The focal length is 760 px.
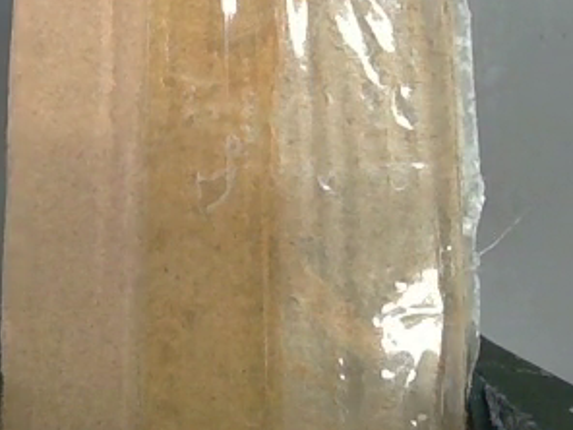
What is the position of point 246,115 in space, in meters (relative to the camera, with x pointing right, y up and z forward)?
(-0.005, 0.013, 0.102)

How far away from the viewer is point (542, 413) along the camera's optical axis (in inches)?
3.38

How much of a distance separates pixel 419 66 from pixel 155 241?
0.141 ft

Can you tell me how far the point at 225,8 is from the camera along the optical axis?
10.5cm

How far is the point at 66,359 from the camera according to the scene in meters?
0.094

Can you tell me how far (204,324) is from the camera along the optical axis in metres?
0.095

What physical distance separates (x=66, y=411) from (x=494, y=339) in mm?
231

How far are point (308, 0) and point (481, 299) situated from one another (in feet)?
0.700

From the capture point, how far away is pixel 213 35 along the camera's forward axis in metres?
0.104

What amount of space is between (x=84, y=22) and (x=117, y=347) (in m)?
0.046

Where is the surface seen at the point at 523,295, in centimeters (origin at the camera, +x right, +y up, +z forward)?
(9.1, -3.1, 30.0)

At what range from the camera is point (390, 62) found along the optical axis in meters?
0.105

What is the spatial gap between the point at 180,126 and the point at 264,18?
0.76 inches

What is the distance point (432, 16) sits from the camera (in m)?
0.107

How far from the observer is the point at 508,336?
297 mm

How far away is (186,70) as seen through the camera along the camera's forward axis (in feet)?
0.337

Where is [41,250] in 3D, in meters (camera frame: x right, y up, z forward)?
(-0.032, -0.005, 0.097)

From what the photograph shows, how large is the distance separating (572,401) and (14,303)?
6.9cm
